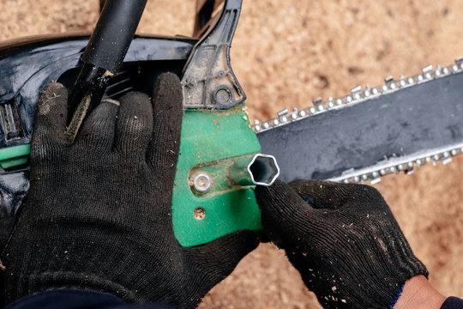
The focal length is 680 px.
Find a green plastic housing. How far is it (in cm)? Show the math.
Location: (215, 162)
Edges: (205, 243), (220, 111)
Size in pixels = sqrt((220 - 205)**2 + (243 - 111)**2) = 133 px
Actual size ~ 10.2 cm
Distance = focal length * actual size / size in pixels = 680 * 10.2 / 133 = 52.2 cm
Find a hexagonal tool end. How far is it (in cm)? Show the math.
Location: (255, 170)
Edges: (230, 173), (279, 167)
Size in pixels = sqrt((279 - 230)**2 + (173 - 167)**2) = 49 px
Actual size ~ 3.5 cm
Distance = focal length * actual size / size in pixels = 680 * 3.5 / 49 = 48.6 cm
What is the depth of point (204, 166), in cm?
52.5
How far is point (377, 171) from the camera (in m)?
0.59
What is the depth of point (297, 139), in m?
0.58
